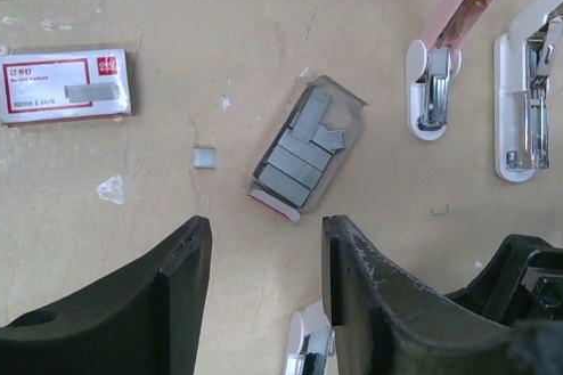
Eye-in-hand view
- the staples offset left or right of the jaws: right by 1.3 cm
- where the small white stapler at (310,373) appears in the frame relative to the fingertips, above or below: below
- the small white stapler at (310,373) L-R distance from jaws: right by 1.6 cm
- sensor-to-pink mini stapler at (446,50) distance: 31.2 cm
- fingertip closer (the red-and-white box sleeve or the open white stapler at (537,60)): the red-and-white box sleeve
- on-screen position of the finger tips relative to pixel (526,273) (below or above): above
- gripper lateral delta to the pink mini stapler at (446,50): right by 10.2 cm
